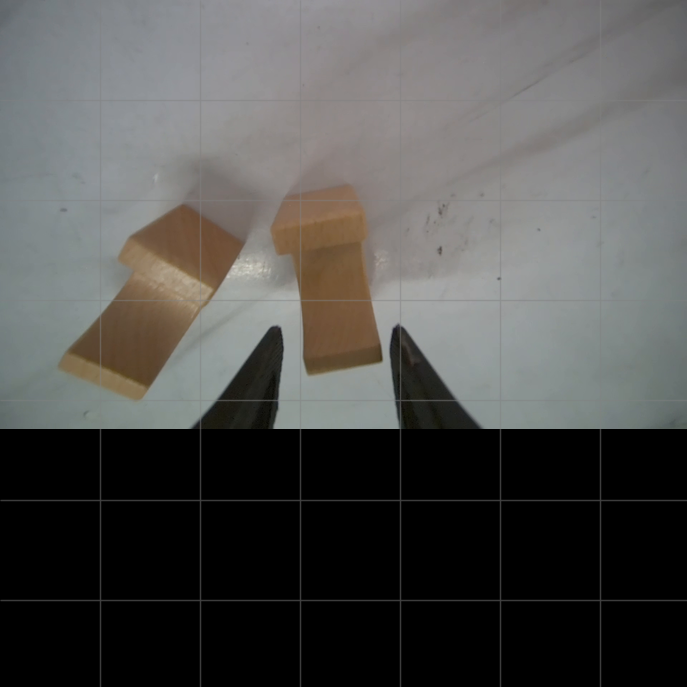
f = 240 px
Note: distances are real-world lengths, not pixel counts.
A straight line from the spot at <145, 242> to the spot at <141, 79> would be 5.3 cm long.
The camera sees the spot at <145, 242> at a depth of 7.2 cm.
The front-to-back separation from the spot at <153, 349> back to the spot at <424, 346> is 3.6 cm.
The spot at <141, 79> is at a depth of 8.3 cm.
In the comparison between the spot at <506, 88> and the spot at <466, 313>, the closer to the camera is the spot at <506, 88>.
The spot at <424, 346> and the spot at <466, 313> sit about 2.8 cm from each other.
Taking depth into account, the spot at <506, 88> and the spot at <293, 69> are 8.2 cm apart.
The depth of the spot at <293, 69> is 8.6 cm.
